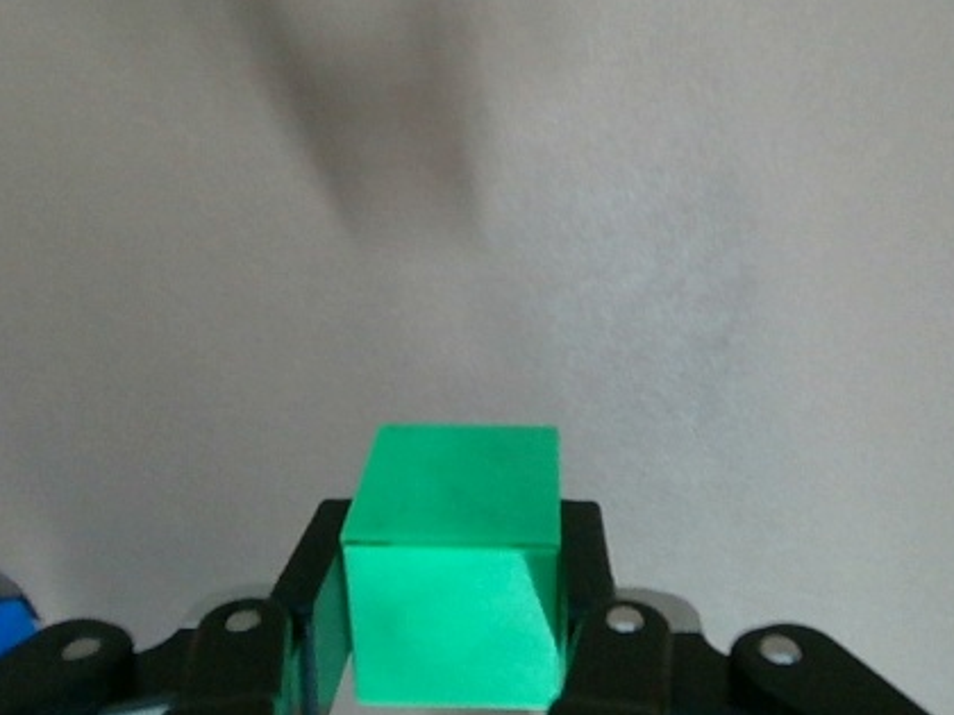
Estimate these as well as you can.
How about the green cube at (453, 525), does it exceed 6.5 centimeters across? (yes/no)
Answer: No.
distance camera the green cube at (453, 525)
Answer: 13.7 centimeters.
